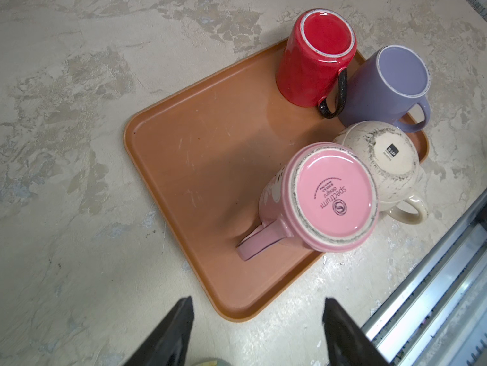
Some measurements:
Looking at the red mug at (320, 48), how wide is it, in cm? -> 8.1 centimetres
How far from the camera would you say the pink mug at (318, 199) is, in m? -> 0.174 metres
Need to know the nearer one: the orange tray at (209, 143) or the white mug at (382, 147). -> the white mug
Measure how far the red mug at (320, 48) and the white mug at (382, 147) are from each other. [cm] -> 13.4 centimetres
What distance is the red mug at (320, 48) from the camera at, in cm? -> 26.4 centimetres
